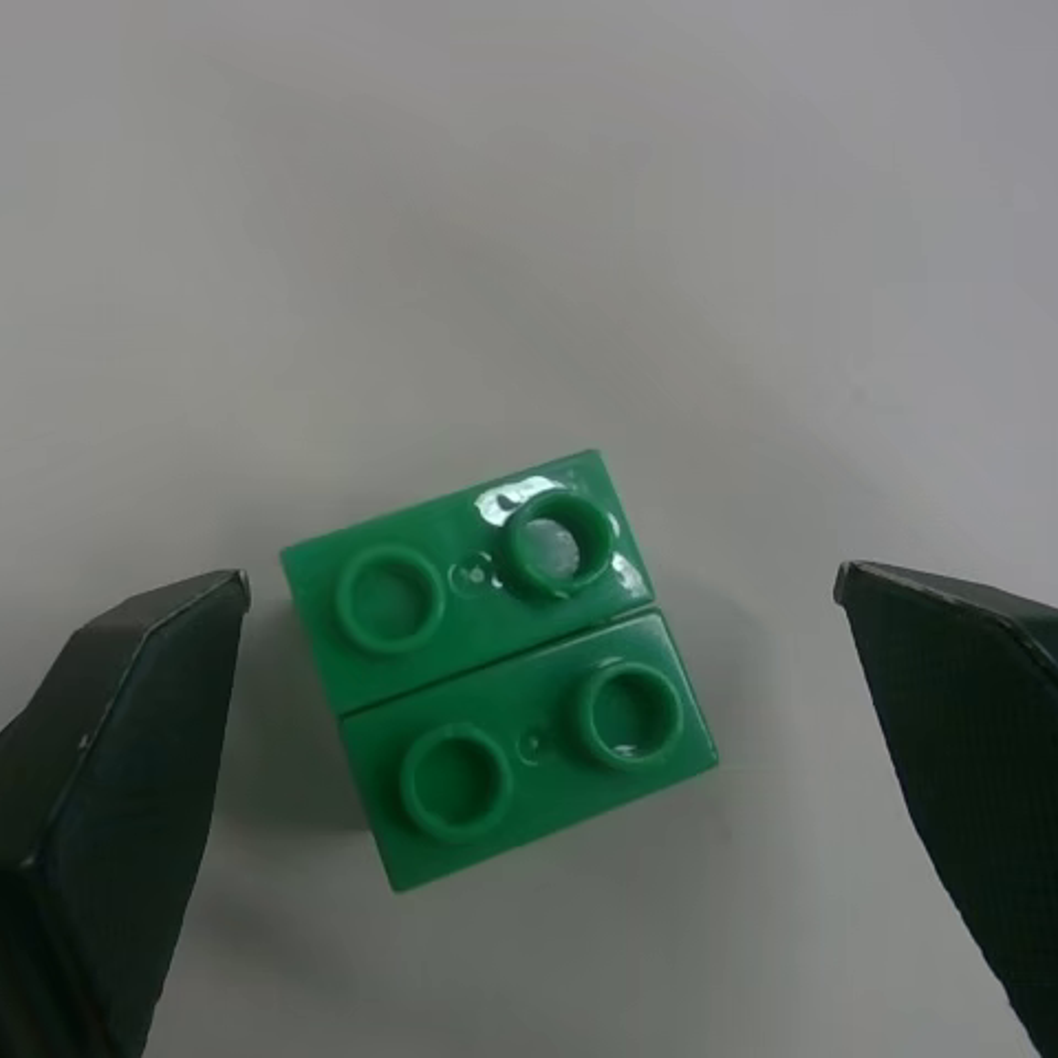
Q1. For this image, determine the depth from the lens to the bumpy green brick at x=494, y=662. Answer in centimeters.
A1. About 9.5 centimeters.

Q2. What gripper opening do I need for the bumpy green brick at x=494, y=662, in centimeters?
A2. Somewhere near 1.9 centimeters.

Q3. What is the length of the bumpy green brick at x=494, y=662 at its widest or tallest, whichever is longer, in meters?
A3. close to 0.037 meters

